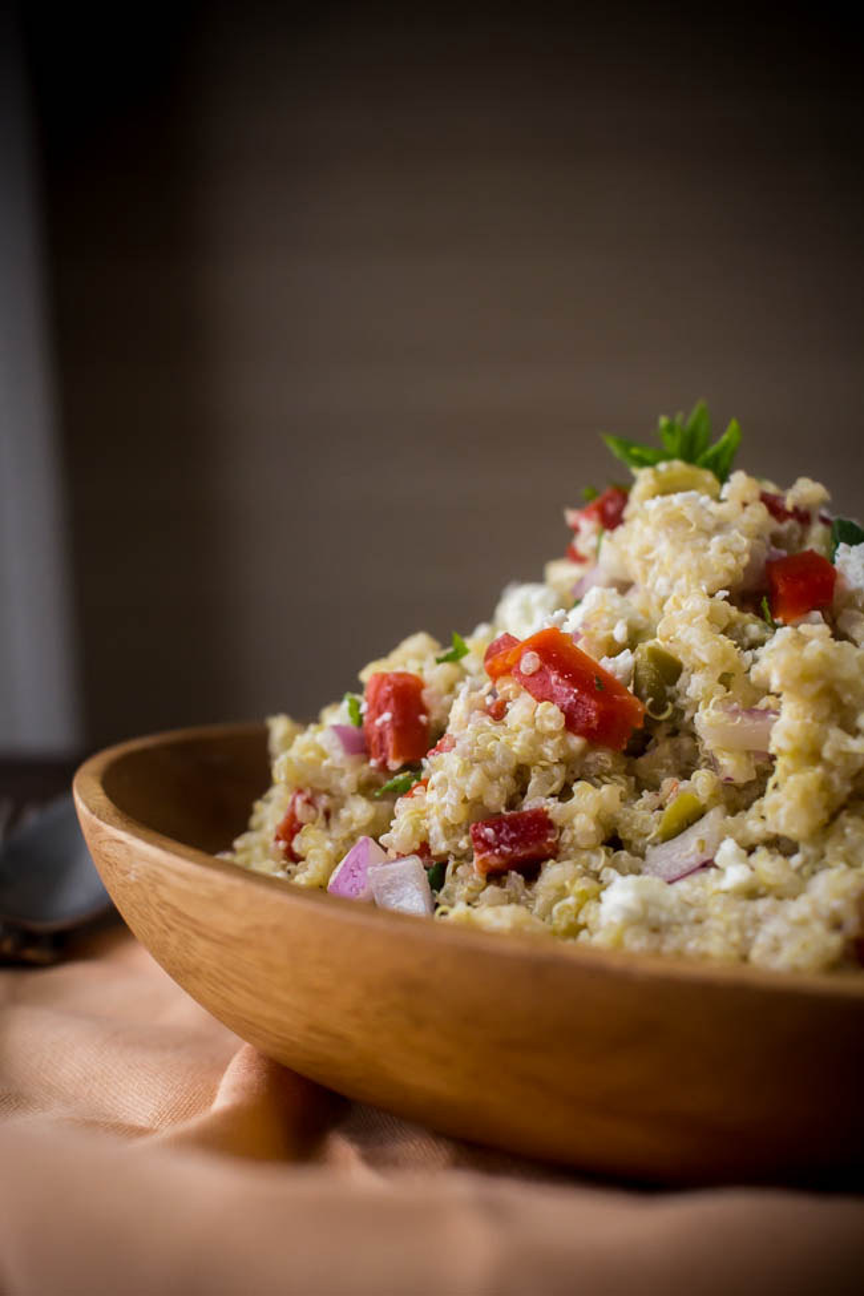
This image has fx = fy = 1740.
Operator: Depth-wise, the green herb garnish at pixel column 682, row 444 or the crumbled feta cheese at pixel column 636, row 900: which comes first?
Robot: The crumbled feta cheese is nearer.
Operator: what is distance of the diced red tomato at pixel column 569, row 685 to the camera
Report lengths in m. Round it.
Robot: I'd say 0.23 meters.
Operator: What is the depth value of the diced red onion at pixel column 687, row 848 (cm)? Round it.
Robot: About 21 centimeters.
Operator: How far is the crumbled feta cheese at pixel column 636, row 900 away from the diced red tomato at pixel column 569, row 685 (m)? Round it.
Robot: Close to 0.04 meters.
